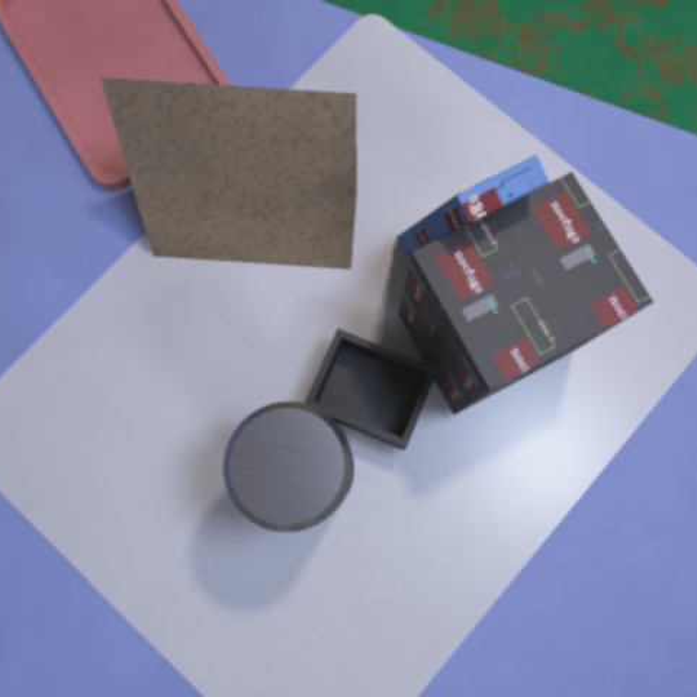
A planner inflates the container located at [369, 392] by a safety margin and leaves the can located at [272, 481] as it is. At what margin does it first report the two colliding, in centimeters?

around 0.4 centimeters

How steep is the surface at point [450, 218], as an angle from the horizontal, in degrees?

around 90 deg

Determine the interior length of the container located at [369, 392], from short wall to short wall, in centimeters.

around 6.1 centimeters

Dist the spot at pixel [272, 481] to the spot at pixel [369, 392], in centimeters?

around 14.1 centimeters

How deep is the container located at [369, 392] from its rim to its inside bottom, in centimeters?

around 3.2 centimeters

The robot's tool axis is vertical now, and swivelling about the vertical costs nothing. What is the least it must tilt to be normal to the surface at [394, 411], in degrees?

around 0 deg

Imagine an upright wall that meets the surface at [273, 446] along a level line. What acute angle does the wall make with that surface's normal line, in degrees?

around 0 deg

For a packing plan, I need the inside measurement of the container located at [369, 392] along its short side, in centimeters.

around 4.5 centimeters

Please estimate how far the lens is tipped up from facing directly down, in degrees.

around 11 deg

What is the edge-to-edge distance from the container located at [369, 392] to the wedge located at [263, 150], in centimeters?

around 5.1 centimeters

